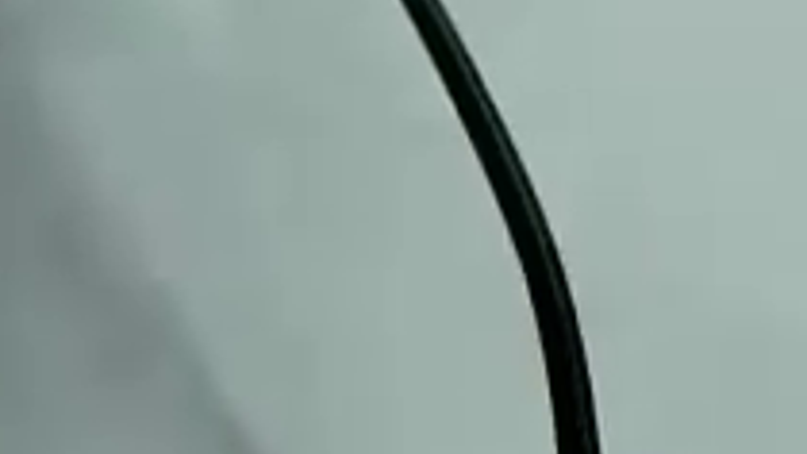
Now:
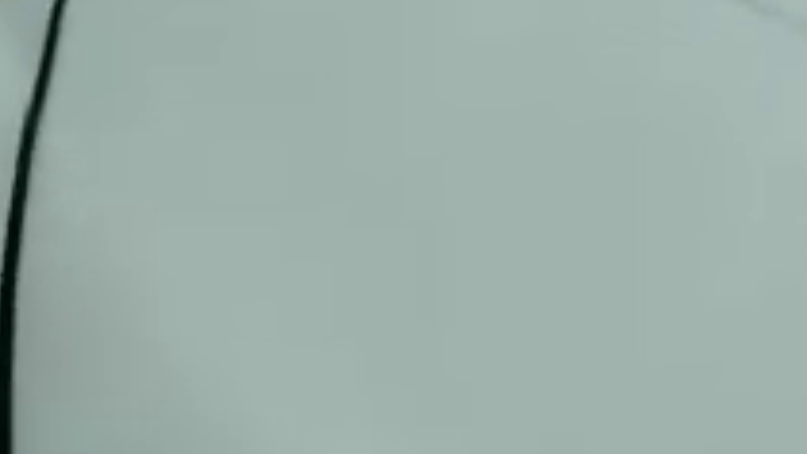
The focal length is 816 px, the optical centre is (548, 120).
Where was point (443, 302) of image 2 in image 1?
[701, 210]
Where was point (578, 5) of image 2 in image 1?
[794, 1]
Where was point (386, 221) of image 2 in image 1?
[652, 144]
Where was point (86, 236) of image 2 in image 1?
[392, 121]
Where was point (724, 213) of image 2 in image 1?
out of view
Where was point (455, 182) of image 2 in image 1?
[706, 123]
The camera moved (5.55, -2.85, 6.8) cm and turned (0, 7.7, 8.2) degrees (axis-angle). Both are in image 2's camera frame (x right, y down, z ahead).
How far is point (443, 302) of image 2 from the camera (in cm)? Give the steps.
Match in image 1: (701, 210)
Lens distortion: small
Without the rotation = (701, 210) rotated by (0, -7.7, -8.2) degrees = (601, 194)
Disparity in x = 601 − 443 = 158 px
Pixels from centre = 601 − 548 = 53 px
Depth = (focal length × move right − pixels from centre × move ahead) / disparity = (816 × 5.55 − 53 × 6.8) / 158 = (4528.8 − 360.4) / 158 = 4168.4 / 158 = 26.4 cm
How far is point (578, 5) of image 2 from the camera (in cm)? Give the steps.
Match in image 1: (794, 1)
Lens distortion: too large to triangulate
Depth by eye ≈ 41.0 cm
